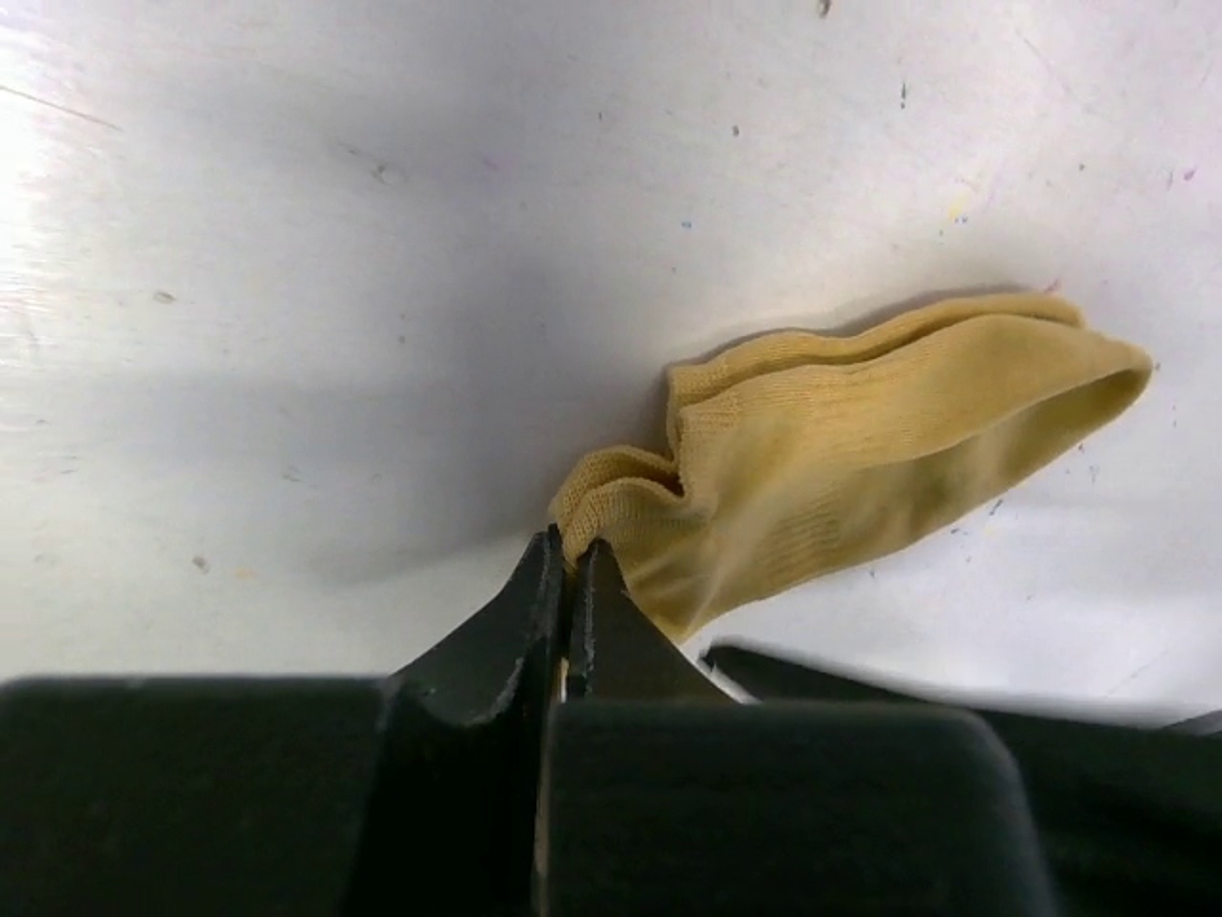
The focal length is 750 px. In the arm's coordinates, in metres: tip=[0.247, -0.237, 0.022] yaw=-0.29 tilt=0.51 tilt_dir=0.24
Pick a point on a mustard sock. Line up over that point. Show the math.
Mustard sock: pixel (862, 459)
Going straight down, the gripper lands at: (550, 508)
Error right in the picture ~ 0.061 m
Error up in the picture ~ 0.011 m
Picture right, in the arm's axes = (cos(yaw), sin(yaw)) = (cos(-0.29), sin(-0.29)) = (0.958, -0.286)
Picture up, in the arm's axes = (-sin(yaw), cos(yaw)) = (0.286, 0.958)
Move = error right * picture right + error up * picture up = 0.061 * (0.958, -0.286) + 0.011 * (0.286, 0.958) = (0.062, -0.007) m
Goal = tip + move = (0.247, -0.237) + (0.062, -0.007) = (0.309, -0.244) m
Distance to move = sqrt(0.062**2 + (-0.007)**2) = 0.062 m
Lined up to begin with (within 0.02 m)? 0.062 >= 0.02, so no
